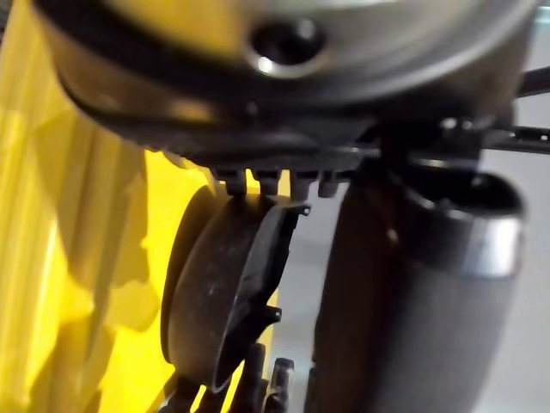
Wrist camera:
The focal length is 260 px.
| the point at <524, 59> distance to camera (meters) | 0.05 |
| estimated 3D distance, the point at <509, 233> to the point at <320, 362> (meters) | 0.05 |
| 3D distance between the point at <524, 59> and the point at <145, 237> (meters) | 0.15 |
